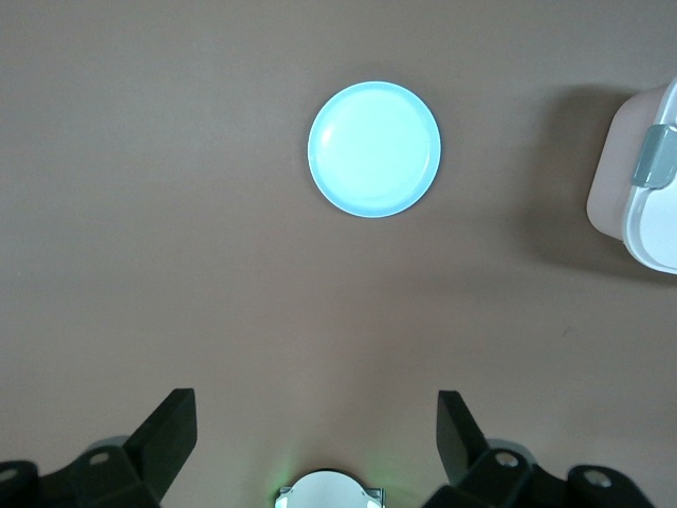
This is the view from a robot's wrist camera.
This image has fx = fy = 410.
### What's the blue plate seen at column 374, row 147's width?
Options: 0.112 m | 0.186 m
0.186 m

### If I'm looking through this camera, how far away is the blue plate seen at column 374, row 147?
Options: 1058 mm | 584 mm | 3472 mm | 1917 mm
584 mm

